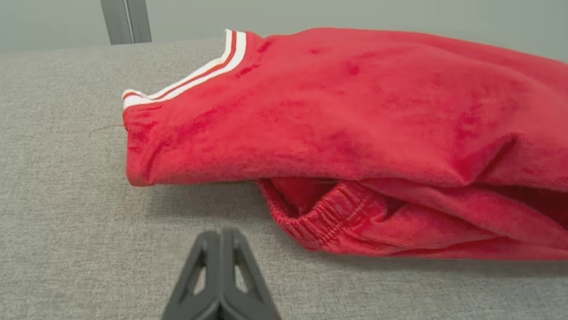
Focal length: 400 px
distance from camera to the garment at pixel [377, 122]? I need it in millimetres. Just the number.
177
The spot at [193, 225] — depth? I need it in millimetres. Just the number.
191
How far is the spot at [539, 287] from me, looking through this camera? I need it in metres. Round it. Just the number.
0.18
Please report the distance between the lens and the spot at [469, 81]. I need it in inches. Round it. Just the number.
7
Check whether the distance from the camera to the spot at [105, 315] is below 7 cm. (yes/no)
no
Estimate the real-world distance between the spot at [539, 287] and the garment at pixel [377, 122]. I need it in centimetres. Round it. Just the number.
9
